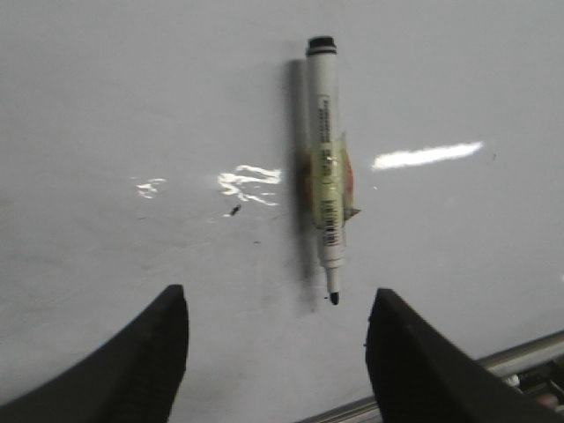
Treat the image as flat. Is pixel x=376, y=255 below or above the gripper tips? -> above
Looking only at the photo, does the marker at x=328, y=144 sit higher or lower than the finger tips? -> higher
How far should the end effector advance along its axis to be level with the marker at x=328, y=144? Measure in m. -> 0.116 metres
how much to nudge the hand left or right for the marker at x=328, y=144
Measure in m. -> right: 0.025 metres
